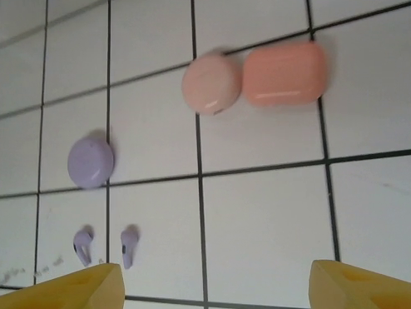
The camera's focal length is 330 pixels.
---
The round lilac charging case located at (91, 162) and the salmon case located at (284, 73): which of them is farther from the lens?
The round lilac charging case is farther.

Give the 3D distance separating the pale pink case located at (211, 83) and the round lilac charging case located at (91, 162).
I'd say 13.5 centimetres.

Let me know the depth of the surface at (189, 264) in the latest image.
Estimated at 26.4 centimetres.

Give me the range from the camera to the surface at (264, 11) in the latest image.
About 26.7 centimetres from the camera.

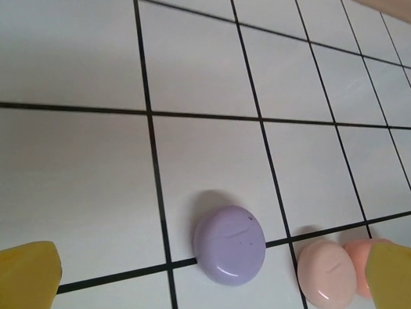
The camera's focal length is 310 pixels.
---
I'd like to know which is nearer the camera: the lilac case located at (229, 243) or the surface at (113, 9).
The nearer one is the lilac case located at (229, 243).

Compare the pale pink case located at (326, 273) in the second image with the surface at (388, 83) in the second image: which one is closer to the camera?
The pale pink case located at (326, 273) in the second image, it seems.

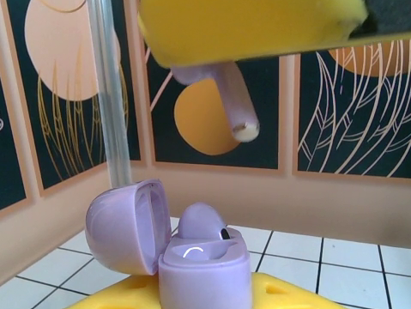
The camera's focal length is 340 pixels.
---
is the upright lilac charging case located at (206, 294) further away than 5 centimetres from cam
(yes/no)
Yes

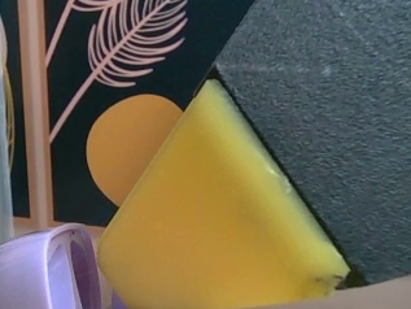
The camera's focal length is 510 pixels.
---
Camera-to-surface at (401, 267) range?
It's about 7.0 centimetres away.

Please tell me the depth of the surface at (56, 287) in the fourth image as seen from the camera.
The camera is 7.0 centimetres from the surface at (56, 287) in the fourth image.

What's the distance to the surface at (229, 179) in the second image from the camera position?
Somewhere near 22.9 centimetres.

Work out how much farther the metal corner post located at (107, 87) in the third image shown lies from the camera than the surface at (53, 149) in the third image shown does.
Around 12.4 centimetres deeper.

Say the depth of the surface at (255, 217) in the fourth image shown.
Its depth is about 7.1 centimetres.

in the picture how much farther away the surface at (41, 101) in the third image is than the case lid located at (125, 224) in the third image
Looks like 60.0 centimetres.

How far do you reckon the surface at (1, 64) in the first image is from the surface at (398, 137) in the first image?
The distance is about 45.9 centimetres.

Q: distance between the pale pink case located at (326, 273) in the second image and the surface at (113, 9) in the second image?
~24.5 centimetres

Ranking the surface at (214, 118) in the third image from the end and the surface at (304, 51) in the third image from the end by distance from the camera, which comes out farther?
The surface at (304, 51) in the third image from the end, I'd say.

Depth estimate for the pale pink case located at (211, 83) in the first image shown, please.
25.6 centimetres.

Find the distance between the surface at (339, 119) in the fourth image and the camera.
Close to 7.1 centimetres.

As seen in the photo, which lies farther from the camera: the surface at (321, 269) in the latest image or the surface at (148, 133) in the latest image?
It's the surface at (148, 133) in the latest image.

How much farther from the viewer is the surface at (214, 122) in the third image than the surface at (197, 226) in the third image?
69.9 centimetres farther.

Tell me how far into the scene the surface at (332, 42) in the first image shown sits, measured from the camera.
Looks like 23.8 centimetres.

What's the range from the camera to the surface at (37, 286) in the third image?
55.8 centimetres or so.

